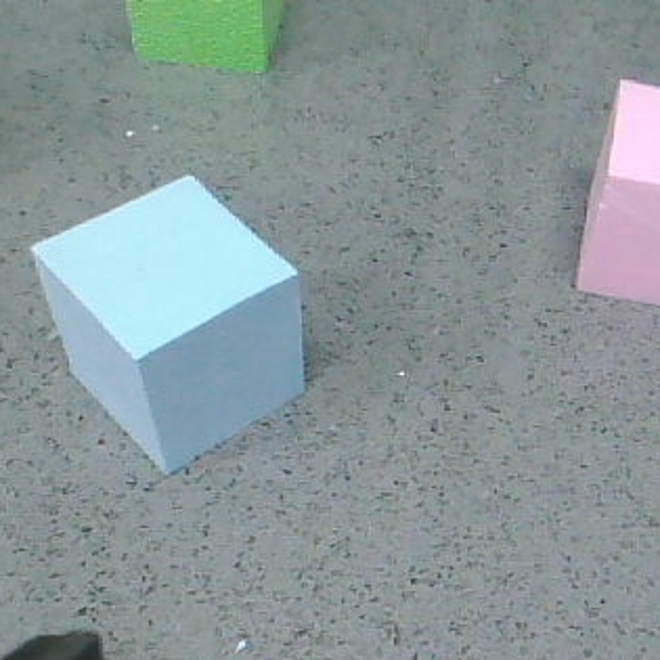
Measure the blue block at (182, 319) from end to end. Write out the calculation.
Real size ~ 8.2 cm
Edges: (115, 210), (247, 424)
Size in the image = sqrt((247 - 115)**2 + (424 - 210)**2) = 251 px
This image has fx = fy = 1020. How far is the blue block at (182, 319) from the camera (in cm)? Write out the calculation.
Depth = focal length * real size / size in the image = 1020 * 8.2 / 251 = 33.3 cm
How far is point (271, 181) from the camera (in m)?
0.444
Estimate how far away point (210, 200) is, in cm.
34.5
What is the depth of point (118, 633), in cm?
31.6
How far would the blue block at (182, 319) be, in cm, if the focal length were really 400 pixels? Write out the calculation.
Depth = focal length * real size / size in the image = 400 * 8.2 / 251 = 13.1 cm
